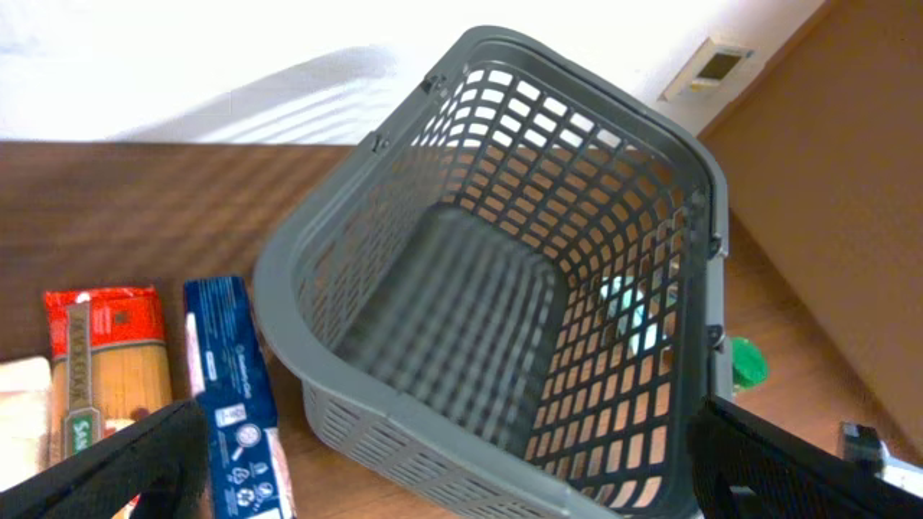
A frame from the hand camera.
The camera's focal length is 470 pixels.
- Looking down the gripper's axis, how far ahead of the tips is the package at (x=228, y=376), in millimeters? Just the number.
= 247
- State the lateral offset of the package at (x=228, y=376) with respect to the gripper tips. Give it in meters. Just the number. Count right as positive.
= -0.203
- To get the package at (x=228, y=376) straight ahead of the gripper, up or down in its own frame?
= down
